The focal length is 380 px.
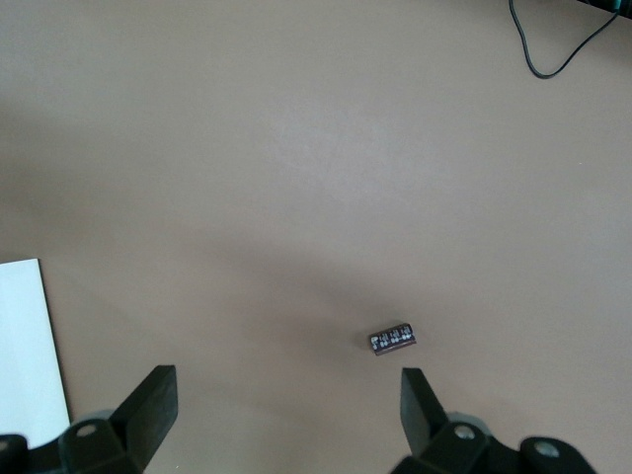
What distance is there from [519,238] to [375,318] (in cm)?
23.5

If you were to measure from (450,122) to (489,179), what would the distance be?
9.6 centimetres

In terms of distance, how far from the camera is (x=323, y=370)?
578 millimetres

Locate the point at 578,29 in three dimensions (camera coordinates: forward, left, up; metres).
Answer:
(0.509, -0.349, 0.282)

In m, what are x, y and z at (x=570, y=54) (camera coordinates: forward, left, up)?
(0.513, -0.342, 0.249)

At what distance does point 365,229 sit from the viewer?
55.3cm

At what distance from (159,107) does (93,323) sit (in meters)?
0.349

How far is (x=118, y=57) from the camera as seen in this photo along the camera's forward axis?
551 millimetres

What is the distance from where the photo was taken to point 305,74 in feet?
1.763

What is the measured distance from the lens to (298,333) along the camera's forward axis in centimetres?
57.5

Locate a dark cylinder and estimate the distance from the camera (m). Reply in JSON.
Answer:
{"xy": [393, 340], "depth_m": 0.540}

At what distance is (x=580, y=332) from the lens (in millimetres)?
549

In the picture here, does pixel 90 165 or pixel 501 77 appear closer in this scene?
pixel 501 77

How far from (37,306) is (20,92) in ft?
1.056

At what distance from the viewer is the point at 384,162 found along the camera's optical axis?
0.543m

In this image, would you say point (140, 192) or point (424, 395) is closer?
point (424, 395)

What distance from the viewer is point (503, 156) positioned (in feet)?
1.743

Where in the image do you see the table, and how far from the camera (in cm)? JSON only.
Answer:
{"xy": [295, 147], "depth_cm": 54.8}

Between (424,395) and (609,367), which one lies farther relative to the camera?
(609,367)
